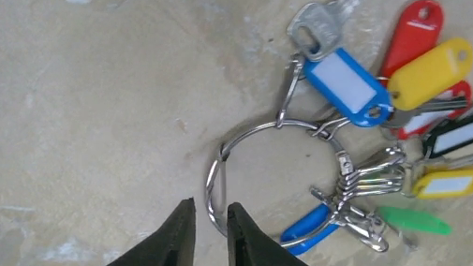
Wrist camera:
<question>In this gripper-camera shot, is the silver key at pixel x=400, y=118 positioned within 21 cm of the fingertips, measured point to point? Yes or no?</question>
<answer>Yes</answer>
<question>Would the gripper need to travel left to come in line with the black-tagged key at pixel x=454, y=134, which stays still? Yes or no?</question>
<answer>No</answer>
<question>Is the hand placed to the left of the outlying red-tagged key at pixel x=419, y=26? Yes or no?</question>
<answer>Yes</answer>
